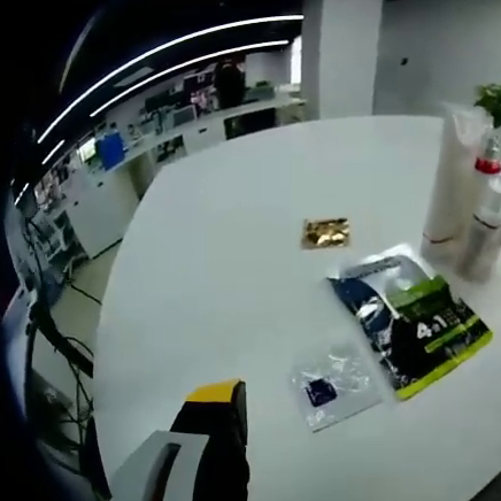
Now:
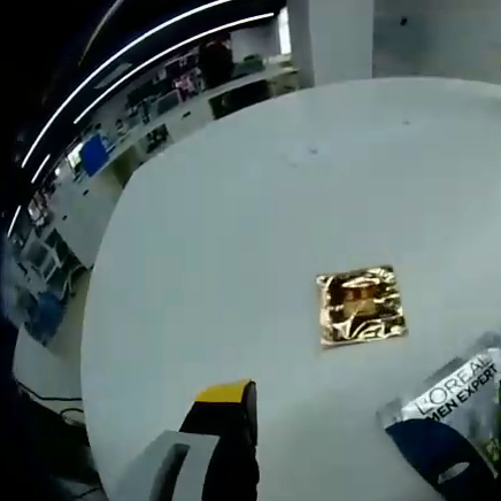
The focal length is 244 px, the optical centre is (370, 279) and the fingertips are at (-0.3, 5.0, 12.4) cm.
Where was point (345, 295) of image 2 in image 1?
[319, 228]
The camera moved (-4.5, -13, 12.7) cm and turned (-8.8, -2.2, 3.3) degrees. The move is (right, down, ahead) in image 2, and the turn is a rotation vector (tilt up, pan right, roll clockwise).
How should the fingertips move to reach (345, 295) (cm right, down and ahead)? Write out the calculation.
In image 1: (319, 228)
Lens distortion: small
With the camera's turn undone = (319, 228) rotated by (8.8, 2.2, -3.3) degrees = (323, 191)
Shift in y = 191 - 295 = -104 px
Pixels from centre = 191 - 279 = -88 px
Depth = (focal length · move down - pixels from centre · move ahead) / shift = (244 · (-13) - (-88) · 12.7) / (-104) = (-3172 - (-1117.6)) / (-104) = -2054.4 / (-104) = 19.8 cm
Right of the camera = (x - centre x) · depth / focal length = (345 - 370) · 19.8 / 244 = -2.0 cm
Down from the camera = (y - centre y) · depth / focal length = (295 - 279) · 19.8 / 244 = 1.3 cm
From the fingertips = (right, down, depth) - fingertips = (-2.0, 1.3, 19.8) - (-0.3, 5.0, 12.4) = (-1.7, -3.7, 7.4) cm
Between the fingers? no
